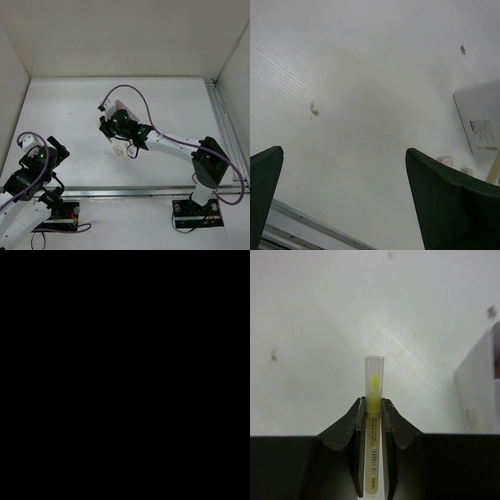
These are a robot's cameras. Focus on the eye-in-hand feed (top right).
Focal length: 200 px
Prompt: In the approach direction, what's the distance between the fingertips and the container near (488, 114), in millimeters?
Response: 168 mm

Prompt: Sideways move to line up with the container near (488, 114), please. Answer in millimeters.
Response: 253 mm right

